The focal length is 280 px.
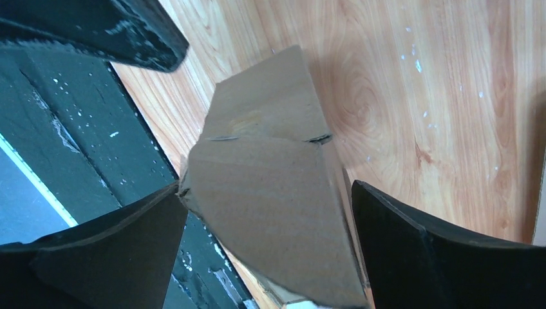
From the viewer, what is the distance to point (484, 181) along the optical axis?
233 millimetres

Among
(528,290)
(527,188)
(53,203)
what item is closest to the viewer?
(528,290)

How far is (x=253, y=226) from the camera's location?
0.073 meters

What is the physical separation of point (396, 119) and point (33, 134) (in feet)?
0.976

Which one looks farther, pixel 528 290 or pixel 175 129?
pixel 175 129

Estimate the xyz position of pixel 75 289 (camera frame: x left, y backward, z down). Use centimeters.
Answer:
(4.5, -6.3, 3.1)

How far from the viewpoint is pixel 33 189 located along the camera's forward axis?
255mm

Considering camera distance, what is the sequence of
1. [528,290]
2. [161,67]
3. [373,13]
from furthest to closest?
[373,13]
[161,67]
[528,290]

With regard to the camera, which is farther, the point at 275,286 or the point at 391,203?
the point at 391,203

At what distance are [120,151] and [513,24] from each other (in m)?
0.308

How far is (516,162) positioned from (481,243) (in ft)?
0.729

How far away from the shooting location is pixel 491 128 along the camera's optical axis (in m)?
0.214

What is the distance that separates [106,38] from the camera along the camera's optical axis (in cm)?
6.5

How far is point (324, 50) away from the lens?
0.196 meters

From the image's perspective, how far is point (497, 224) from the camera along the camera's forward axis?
9.92 inches

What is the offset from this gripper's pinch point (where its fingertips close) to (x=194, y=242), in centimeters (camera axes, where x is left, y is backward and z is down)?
(7.1, -12.8, 7.2)

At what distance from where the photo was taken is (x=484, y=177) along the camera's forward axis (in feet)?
0.762

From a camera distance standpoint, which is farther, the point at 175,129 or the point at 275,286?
the point at 175,129

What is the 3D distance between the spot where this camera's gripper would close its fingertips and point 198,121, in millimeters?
101

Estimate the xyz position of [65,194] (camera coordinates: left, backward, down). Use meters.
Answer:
(0.191, -0.254, 0.039)

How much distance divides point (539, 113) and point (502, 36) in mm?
71

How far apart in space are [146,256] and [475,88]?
0.236 metres

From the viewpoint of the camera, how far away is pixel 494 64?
7.61 inches

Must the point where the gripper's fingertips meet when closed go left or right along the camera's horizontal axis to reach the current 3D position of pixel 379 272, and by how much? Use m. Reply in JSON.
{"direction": "right", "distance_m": 0.048}

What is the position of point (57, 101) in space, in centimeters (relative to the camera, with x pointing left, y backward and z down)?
(17.0, -21.8, -4.1)

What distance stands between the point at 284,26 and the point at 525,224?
277mm

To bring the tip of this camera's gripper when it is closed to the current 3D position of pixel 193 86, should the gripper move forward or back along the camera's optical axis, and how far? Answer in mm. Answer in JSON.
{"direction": "forward", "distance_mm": 63}
